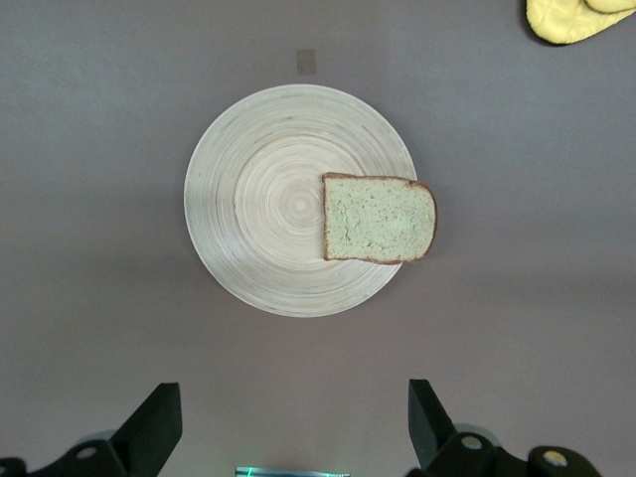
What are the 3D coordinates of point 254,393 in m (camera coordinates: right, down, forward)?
(-0.105, 0.238, 0.607)

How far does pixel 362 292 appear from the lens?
52.2 cm

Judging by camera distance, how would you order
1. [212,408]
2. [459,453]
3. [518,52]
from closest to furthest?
[459,453]
[518,52]
[212,408]

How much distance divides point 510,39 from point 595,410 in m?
0.567

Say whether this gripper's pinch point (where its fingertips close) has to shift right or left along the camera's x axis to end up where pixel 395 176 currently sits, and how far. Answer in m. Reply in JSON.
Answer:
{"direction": "right", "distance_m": 0.104}

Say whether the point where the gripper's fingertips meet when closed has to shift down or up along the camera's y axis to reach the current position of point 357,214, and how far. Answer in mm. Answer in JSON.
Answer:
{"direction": "up", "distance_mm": 99}

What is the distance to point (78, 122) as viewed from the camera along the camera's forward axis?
50.7 centimetres

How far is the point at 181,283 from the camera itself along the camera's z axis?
0.565 m

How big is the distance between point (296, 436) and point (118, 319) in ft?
1.105

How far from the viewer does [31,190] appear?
532 mm

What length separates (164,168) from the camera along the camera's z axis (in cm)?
52.3

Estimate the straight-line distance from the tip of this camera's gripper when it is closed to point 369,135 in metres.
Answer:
0.374

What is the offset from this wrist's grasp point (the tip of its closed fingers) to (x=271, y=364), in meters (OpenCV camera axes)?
(-0.066, 0.125, 0.430)

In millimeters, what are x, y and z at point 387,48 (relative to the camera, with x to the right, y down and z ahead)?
(82, -242, 477)

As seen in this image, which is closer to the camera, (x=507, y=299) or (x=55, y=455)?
(x=507, y=299)

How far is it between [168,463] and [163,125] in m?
0.548

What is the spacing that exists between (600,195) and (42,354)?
85.2cm

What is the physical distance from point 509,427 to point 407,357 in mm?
211

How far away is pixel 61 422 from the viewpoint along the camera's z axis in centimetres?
63.0

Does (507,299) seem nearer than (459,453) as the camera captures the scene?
No

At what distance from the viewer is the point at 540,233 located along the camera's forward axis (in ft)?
1.738

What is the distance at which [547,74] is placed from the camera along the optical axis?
0.477 meters

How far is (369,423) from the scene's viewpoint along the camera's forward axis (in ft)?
2.022

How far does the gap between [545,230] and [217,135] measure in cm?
45.6

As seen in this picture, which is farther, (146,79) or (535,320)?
(535,320)

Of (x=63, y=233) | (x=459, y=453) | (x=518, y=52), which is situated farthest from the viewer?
(x=63, y=233)

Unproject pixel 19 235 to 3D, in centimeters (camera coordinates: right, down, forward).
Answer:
(-43.4, -1.1, 54.9)
